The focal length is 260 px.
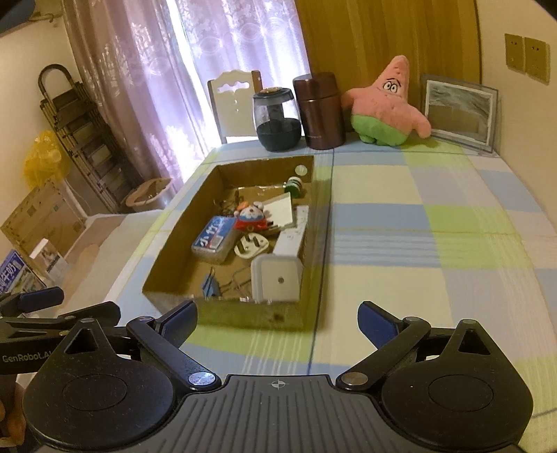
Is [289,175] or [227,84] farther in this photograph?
[227,84]

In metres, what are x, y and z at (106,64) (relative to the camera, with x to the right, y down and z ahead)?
(-1.312, -1.348, 1.321)

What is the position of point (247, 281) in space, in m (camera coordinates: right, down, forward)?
(-0.043, 0.058, 0.375)

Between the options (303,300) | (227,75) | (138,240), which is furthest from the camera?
(227,75)

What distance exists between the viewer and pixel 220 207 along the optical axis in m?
0.532

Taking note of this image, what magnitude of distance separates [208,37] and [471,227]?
1.658m

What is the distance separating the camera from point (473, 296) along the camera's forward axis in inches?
10.41

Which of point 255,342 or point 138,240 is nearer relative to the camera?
point 255,342

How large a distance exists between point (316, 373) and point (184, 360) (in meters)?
0.234

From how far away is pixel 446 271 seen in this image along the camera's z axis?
12.01 inches

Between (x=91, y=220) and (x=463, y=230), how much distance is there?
1.745m

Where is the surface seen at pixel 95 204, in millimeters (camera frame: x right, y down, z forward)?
(-1438, -289, 1680)

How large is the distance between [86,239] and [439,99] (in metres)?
1.650

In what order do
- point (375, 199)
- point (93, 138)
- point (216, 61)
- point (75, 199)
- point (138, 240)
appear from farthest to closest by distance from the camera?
1. point (93, 138)
2. point (75, 199)
3. point (216, 61)
4. point (138, 240)
5. point (375, 199)

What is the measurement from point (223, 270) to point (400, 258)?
267 mm

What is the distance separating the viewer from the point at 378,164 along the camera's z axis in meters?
0.534

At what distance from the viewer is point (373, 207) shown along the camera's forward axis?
436mm

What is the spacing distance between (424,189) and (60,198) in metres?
1.640

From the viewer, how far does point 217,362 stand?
289 millimetres

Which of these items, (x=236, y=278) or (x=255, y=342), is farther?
(x=236, y=278)

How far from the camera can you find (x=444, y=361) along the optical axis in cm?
5.7

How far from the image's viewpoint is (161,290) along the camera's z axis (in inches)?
13.59

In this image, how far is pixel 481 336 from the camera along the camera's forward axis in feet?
0.208
